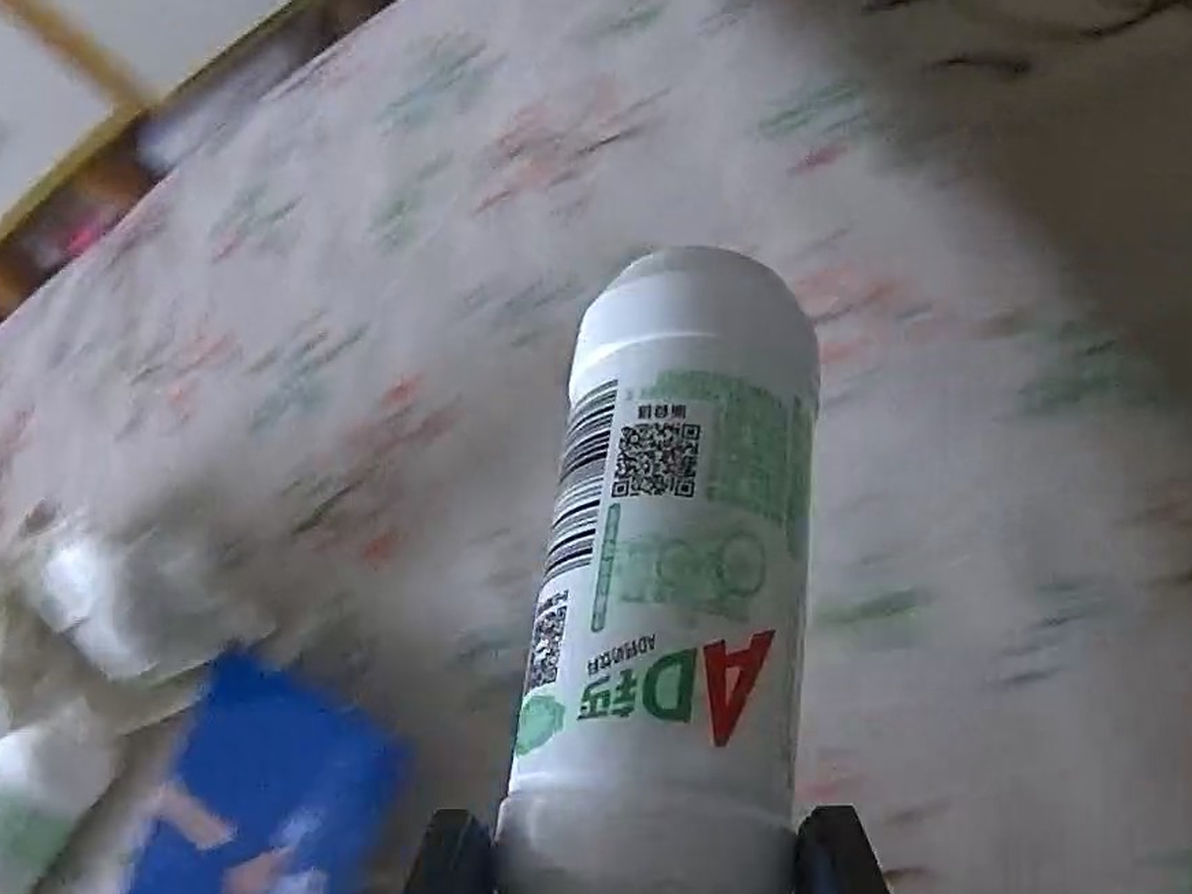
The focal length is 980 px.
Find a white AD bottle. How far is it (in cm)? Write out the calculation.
Pixel: (669, 588)
Opposite edges: (527, 660), (800, 679)
Size in the image = √((800 − 527)² + (679 − 660)²) = 274 px
True size ≈ 3.3 cm
Distance from the camera = focal length × true size / size in the image = 980 × 3.3 / 274 = 11.8 cm
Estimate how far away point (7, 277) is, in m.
0.83
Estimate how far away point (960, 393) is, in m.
0.19
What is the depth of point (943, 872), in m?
0.16
